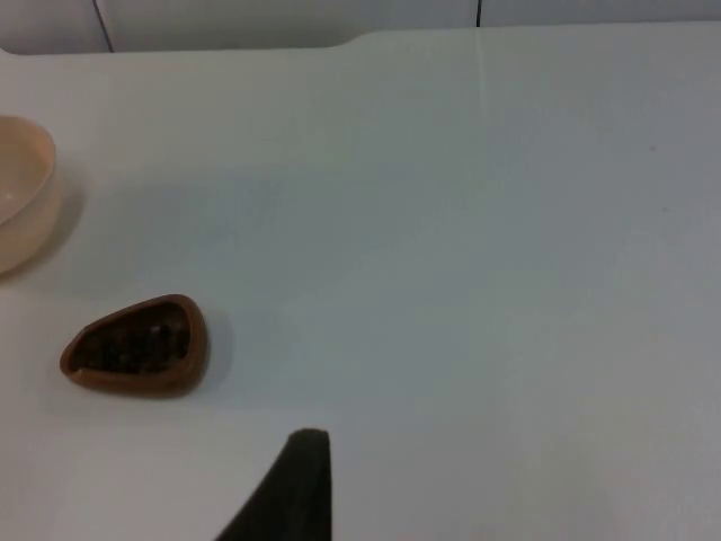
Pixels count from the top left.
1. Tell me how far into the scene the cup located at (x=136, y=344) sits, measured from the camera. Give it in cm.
It's roughly 46.5 cm from the lens.
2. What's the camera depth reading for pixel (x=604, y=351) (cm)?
I'd say 45.6 cm.
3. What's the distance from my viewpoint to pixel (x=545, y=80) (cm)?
65.8 cm.
